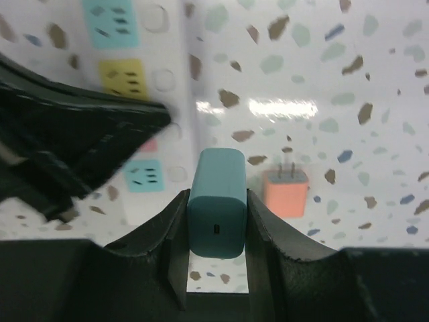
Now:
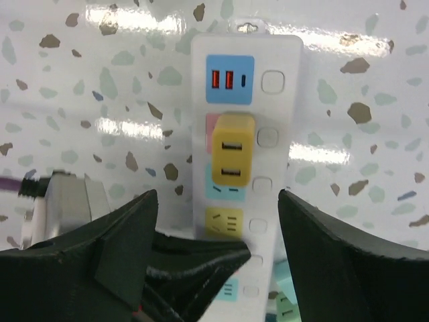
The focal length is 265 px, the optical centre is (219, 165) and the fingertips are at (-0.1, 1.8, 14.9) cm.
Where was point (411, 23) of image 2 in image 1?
out of view
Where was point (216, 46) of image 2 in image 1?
out of view
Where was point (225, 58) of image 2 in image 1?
out of view
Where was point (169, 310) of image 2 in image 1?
[45, 153]
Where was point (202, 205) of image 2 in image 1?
[93, 59]
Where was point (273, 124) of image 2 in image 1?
out of view
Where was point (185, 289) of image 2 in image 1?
[72, 137]
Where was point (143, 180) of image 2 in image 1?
[26, 52]
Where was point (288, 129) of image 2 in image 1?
out of view
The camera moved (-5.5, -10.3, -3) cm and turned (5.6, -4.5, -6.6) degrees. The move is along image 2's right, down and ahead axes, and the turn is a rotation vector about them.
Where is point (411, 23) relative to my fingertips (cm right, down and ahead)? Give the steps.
Match in image 1: out of view, so can't triangulate
Depth by eye ≈ 18.9 cm
Right of the camera ≈ 13.9 cm
Down from the camera ≈ -10.2 cm
From the fingertips = (right, down, depth) - fingertips = (13.9, -10.2, 18.9) - (-0.1, 1.8, 14.9) = (14.0, -12.0, 4.0) cm
Between the fingers? no
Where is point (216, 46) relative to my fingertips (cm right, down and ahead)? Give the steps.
Match in image 1: out of view, so can't triangulate
Depth by eye ≈ 18.2 cm
Right of the camera = (x - centre x) * depth / focal length = (216 - 219) * 18.2 / 265 = -0.2 cm
Down from the camera = (y - centre y) * depth / focal length = (46 - 165) * 18.2 / 265 = -8.2 cm
From the fingertips = (right, down, depth) - fingertips = (-0.2, -8.2, 18.2) - (-0.1, 1.8, 14.9) = (-0.1, -10.0, 3.3) cm
Between the fingers? no
